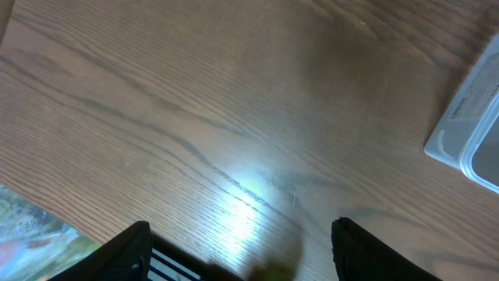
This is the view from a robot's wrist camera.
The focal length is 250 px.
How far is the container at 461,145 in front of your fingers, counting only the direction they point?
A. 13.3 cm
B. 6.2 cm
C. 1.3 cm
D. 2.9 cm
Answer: A.
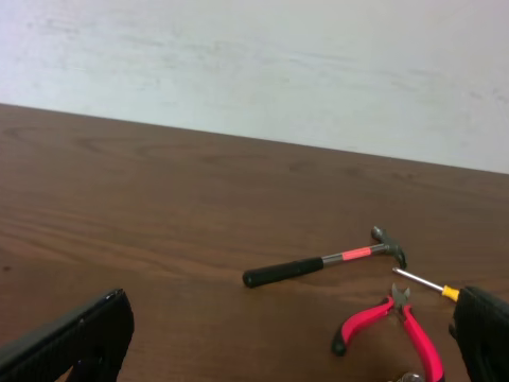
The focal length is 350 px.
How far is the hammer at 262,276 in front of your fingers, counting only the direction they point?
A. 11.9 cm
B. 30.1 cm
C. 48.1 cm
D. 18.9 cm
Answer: D.
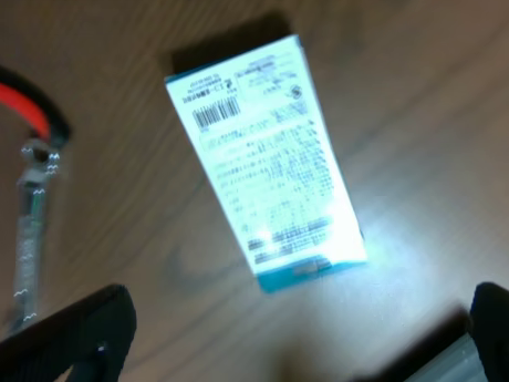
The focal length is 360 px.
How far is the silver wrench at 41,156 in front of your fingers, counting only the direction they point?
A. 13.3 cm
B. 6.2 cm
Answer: A.
